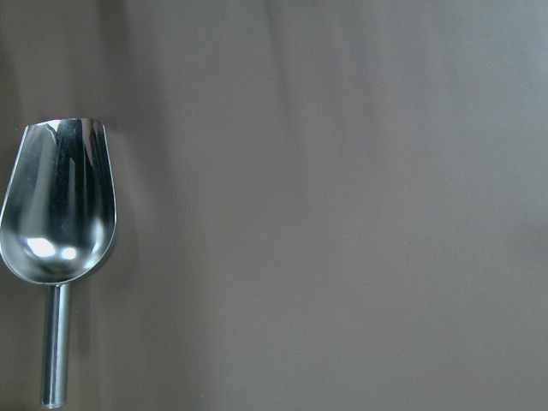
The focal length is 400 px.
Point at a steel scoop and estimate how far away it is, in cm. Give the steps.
Location: (61, 206)
Endpoints: (5, 263), (100, 263)
Apparent size = 100 - 5 = 95 px
Real size ≈ 7.6 cm
Depth = focal length * real size / apparent size = 400 * 7.6 / 95 = 32.0 cm
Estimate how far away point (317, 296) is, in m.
0.36
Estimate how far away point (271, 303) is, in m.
0.36
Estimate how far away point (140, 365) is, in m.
0.36
